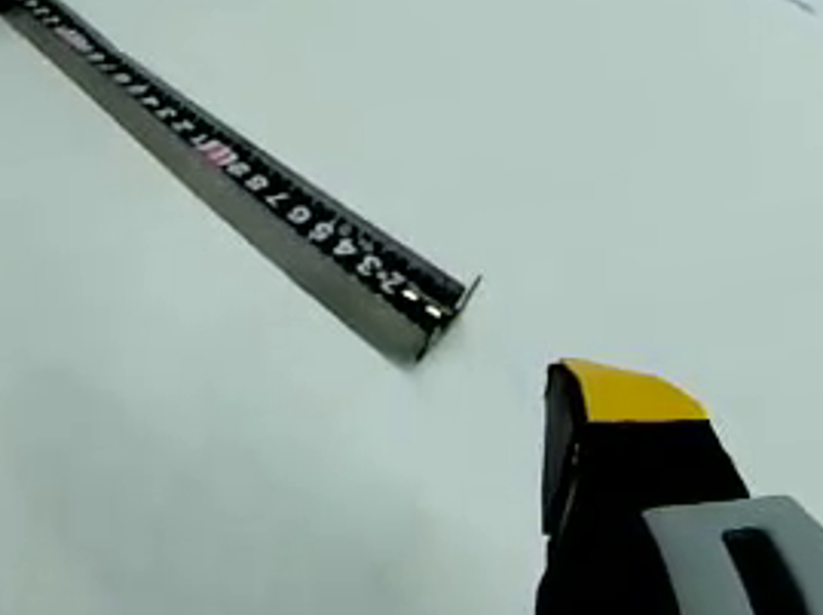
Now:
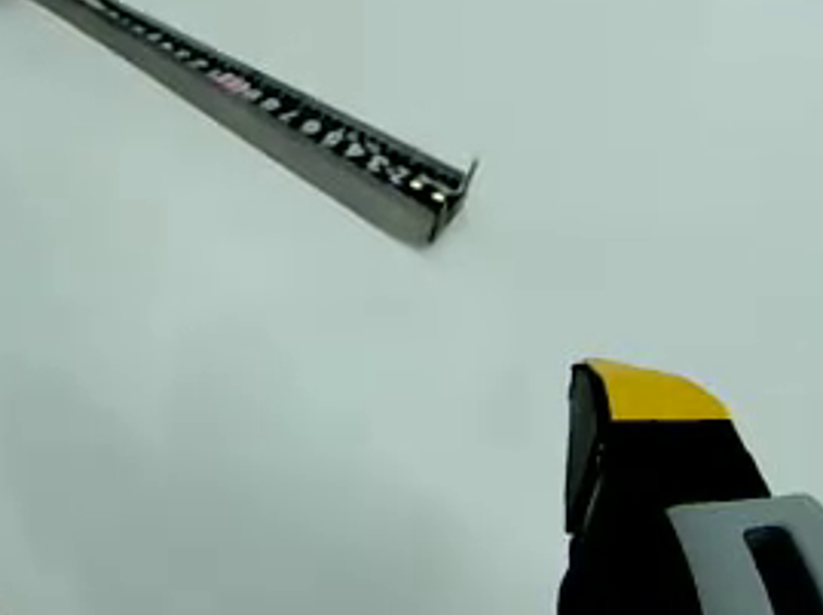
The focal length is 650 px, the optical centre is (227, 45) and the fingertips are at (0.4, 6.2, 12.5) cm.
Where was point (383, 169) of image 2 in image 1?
[375, 273]
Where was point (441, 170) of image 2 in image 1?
[439, 281]
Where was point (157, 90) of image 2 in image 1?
[136, 149]
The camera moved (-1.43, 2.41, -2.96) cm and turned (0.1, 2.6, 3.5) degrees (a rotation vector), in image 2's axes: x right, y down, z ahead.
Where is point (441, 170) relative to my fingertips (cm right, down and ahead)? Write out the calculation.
In image 1: (439, 281)
Lens distortion: too large to triangulate
Depth by eye ~ 21.6 cm
Right of the camera ~ 7.5 cm
Down from the camera ~ 4.4 cm
From the fingertips = (right, down, depth) - fingertips = (7.5, 4.4, 21.6) - (0.4, 6.2, 12.5) = (7.1, -1.8, 9.1) cm
If I closed now, would that point be between the fingertips? no
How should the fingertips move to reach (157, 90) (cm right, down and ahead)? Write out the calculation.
In image 1: (136, 149)
Lens distortion: small
With the camera's turn undone = (136, 149) rotated by (-0.1, -2.6, -3.5) degrees = (112, 157)
Shift in y = 157 - 90 = 67 px
Pixels from centre = 157 - 45 = 112 px
Depth = (focal length * move down - pixels from centre * move ahead) / shift = (650 * 2.41 - 112 * (-2.96)) / 67 = (1566.5 - (-331.52)) / 67 = 1898.02 / 67 = 28.3 cm
Right of the camera = (x - centre x) * depth / focal length = (157 - 227) * 28.3 / 650 = -3.0 cm
Down from the camera = (y - centre y) * depth / focal length = (90 - 45) * 28.3 / 650 = 2.0 cm
From the fingertips = (right, down, depth) - fingertips = (-3.0, 2.0, 28.3) - (0.4, 6.2, 12.5) = (-3.4, -4.2, 15.8) cm
If I closed now, would that point be between the fingertips? no
